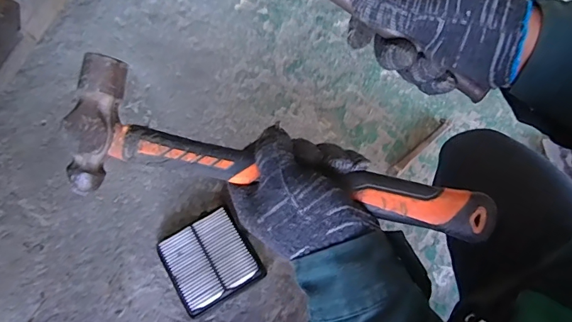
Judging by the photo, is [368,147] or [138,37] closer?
[368,147]

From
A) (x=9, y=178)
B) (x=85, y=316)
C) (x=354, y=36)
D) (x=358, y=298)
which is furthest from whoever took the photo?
(x=9, y=178)

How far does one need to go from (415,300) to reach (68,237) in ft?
2.517

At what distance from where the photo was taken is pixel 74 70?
102.3 centimetres

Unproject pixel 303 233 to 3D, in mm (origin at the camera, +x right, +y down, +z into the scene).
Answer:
(12, 49, 292)

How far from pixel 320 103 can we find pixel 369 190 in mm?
665

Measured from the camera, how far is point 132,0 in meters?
1.092

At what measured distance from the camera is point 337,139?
91.9 cm

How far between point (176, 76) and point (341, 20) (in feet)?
1.363

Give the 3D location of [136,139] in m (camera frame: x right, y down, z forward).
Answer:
(-0.118, -0.017, 0.338)

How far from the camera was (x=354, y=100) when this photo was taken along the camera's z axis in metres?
0.949

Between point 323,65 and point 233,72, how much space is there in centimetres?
21.1

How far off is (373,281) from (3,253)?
2.789 ft

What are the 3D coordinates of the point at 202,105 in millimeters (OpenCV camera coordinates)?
(-190, -125, 971)

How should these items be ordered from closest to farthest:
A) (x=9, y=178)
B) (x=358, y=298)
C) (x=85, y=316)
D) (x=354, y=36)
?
(x=358, y=298) → (x=354, y=36) → (x=85, y=316) → (x=9, y=178)

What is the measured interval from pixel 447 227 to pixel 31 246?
0.843 metres

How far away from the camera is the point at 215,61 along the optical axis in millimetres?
1023

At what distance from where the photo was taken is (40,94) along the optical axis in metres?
1.000

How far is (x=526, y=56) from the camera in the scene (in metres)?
0.305

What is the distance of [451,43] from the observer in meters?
0.304

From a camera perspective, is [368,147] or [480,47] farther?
[368,147]

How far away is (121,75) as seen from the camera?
34.5cm

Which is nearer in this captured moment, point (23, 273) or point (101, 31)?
point (23, 273)
